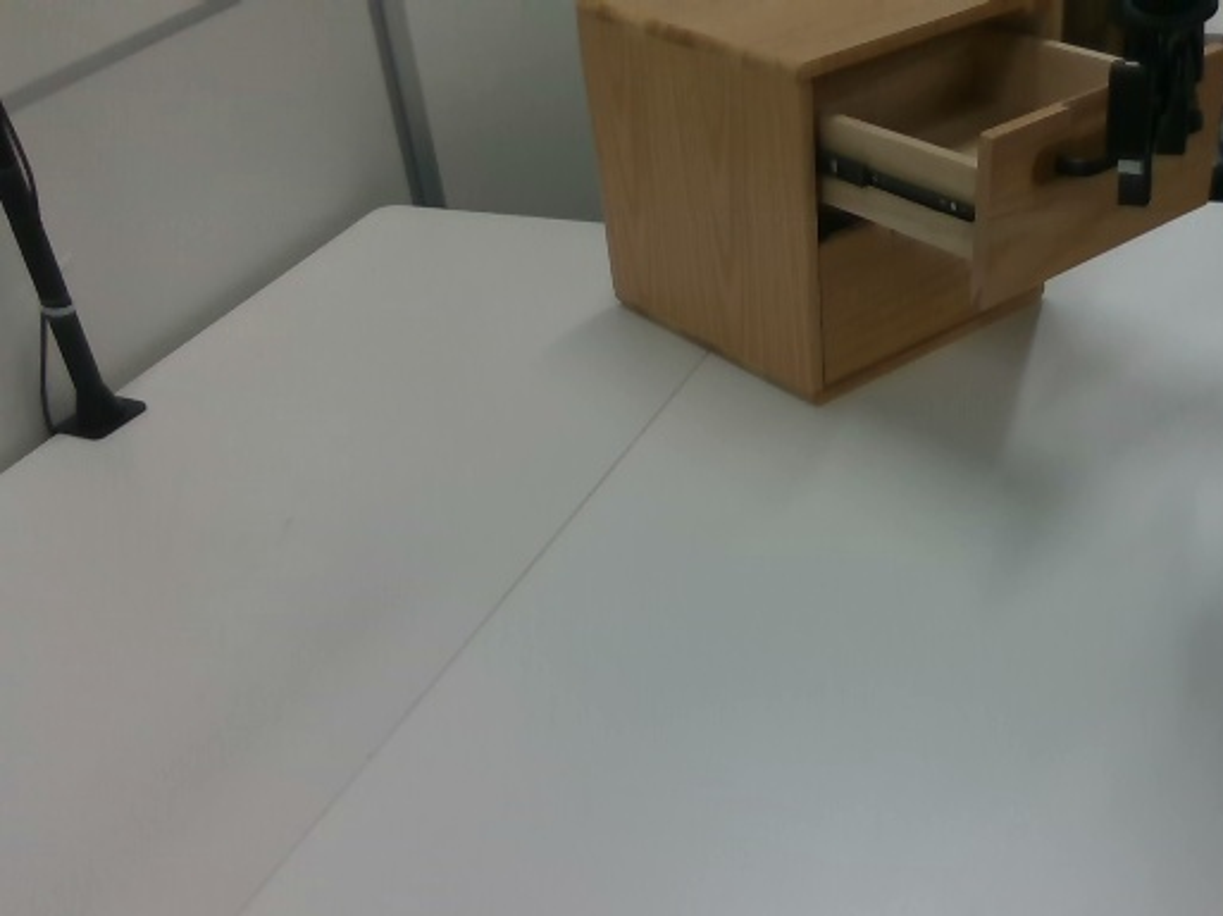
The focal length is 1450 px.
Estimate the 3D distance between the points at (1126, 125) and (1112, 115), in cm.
3.2
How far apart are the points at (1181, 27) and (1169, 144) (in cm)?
13.5
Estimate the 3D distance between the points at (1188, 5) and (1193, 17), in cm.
0.9
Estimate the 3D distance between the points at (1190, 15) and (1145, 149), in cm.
8.7
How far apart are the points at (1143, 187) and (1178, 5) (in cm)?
12.0
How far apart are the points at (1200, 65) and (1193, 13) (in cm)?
11.2
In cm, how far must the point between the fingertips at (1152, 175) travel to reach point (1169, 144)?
4.4
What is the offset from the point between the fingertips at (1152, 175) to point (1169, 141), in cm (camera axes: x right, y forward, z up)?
1.9, 2.4, 3.1
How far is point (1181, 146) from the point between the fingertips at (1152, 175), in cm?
4.4
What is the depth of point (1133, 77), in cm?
94.9
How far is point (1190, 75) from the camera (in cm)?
102.1
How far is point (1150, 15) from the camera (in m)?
0.951
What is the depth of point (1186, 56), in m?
1.000
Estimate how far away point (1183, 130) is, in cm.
106.8
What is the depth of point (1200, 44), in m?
1.043
